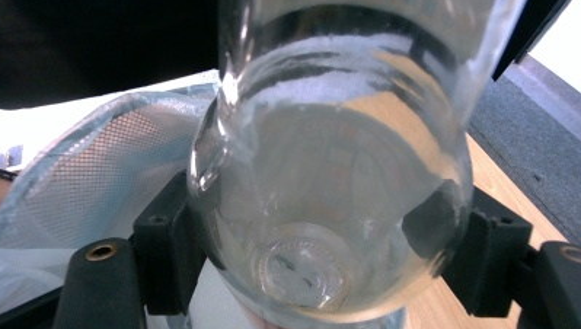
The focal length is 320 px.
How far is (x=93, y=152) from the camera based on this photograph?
0.733ft

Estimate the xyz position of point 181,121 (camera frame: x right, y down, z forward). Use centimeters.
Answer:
(-8.5, -3.4, 24.5)

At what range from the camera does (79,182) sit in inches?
8.77

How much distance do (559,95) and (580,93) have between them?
0.273ft

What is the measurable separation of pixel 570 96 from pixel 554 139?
28.8 cm

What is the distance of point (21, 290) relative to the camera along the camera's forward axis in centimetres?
17.8

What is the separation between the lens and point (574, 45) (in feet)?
4.998

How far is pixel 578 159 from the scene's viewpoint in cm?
137.6

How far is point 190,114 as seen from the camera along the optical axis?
23.6 cm

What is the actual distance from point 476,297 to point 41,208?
0.782 feet

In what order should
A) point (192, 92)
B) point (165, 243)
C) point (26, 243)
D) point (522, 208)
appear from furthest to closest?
point (522, 208), point (192, 92), point (26, 243), point (165, 243)

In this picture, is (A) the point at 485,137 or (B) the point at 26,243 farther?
(A) the point at 485,137

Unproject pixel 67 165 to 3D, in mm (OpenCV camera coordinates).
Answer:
(-150, 0, 209)

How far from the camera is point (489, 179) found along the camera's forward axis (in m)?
0.530

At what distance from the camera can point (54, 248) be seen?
0.208 metres

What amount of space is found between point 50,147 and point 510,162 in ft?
5.242

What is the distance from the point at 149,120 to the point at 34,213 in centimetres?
9.5

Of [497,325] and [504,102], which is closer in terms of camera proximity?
[497,325]

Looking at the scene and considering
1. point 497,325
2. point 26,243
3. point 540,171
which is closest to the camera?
point 26,243

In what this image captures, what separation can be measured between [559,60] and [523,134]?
491 millimetres

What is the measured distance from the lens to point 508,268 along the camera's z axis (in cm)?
7.3

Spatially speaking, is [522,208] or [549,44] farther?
[549,44]

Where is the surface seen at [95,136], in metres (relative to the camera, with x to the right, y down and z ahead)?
(-0.137, -0.020, 0.219)
